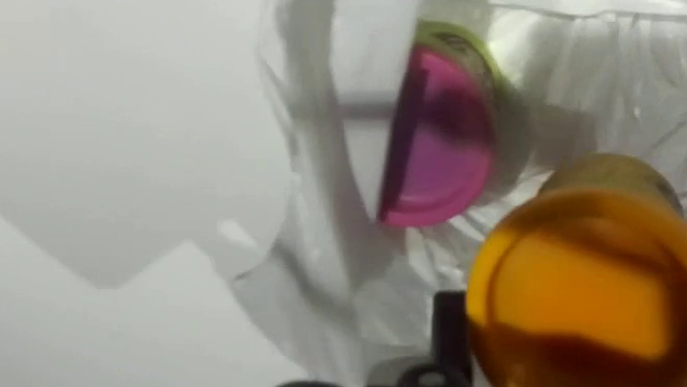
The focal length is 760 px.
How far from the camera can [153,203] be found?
322 millimetres

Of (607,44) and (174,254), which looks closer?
(607,44)

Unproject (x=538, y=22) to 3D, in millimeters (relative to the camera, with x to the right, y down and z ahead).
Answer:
(57, -50, 222)

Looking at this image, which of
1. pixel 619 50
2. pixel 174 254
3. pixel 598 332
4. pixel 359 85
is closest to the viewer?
pixel 598 332

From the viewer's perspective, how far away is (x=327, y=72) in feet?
0.598

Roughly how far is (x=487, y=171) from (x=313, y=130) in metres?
0.047

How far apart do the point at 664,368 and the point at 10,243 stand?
304 millimetres

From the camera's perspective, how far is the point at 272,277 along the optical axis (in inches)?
8.02

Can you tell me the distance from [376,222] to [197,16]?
0.113 metres

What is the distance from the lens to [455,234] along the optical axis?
0.247 m

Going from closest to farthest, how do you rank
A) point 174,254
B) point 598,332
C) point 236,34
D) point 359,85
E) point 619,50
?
point 598,332
point 359,85
point 619,50
point 236,34
point 174,254

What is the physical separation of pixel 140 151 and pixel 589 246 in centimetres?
21.7

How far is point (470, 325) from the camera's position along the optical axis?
0.468ft

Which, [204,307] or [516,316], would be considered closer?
[516,316]

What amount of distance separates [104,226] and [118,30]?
0.287 feet

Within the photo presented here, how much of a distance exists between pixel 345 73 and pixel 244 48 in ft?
0.342

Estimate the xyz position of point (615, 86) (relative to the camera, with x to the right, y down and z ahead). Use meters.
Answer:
(0.081, -0.032, 0.222)

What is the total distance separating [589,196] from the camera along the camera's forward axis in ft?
0.444

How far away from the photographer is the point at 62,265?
35.4 cm

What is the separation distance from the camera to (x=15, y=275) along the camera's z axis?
0.366m

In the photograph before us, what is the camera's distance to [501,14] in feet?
0.740

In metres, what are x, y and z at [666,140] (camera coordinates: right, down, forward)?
(0.098, -0.016, 0.222)

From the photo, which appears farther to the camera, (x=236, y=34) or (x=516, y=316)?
(x=236, y=34)
